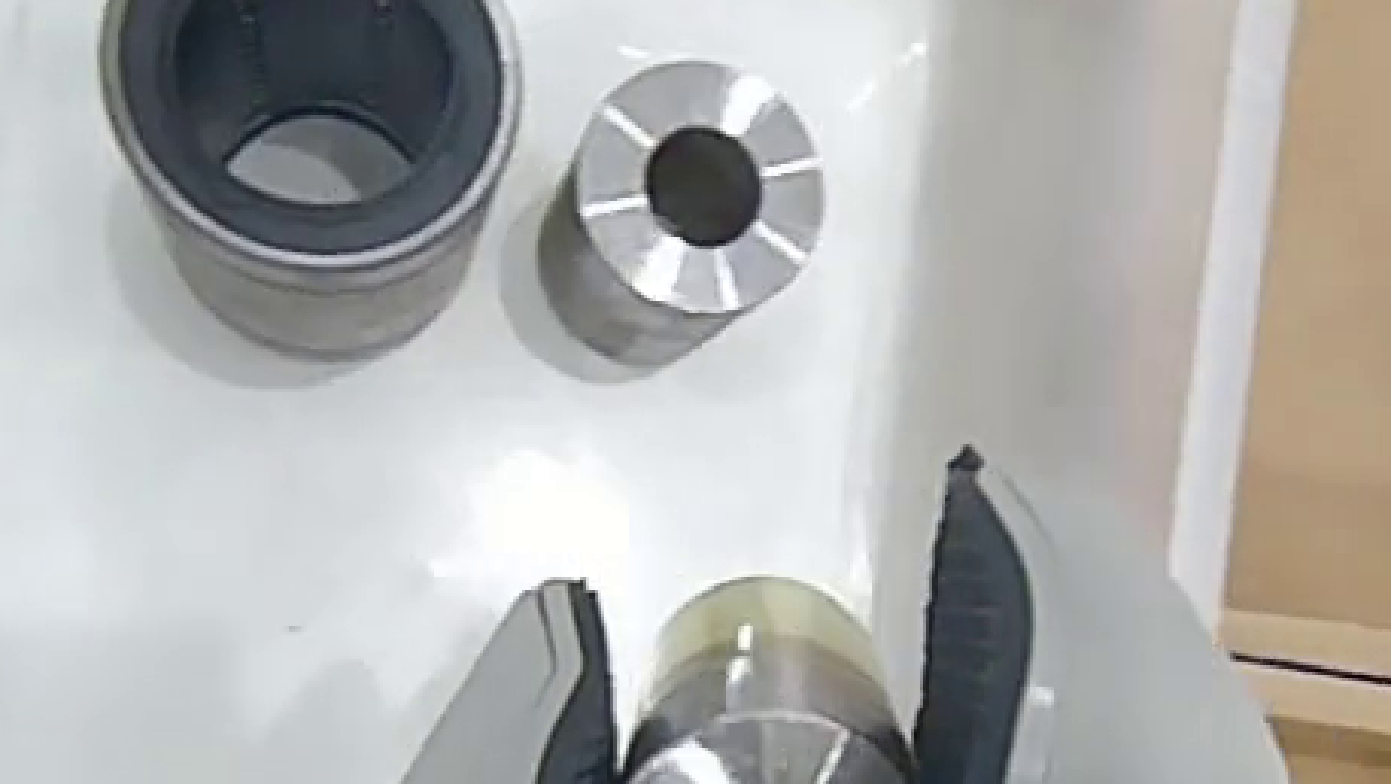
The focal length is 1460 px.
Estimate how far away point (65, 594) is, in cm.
23.8
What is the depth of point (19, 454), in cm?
23.6
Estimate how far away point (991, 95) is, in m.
0.271
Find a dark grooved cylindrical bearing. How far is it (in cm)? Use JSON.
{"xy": [311, 77], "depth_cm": 22.8}
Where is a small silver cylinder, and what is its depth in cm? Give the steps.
Location: (690, 211)
Opposite edges: (571, 168), (803, 266)
Size in the image = √((803 − 571)² + (266 − 168)²) = 252 px
Real size ≈ 3.7 cm
Depth = focal length × real size ÷ size in the image = 1460 × 3.7 ÷ 252 = 21.4 cm
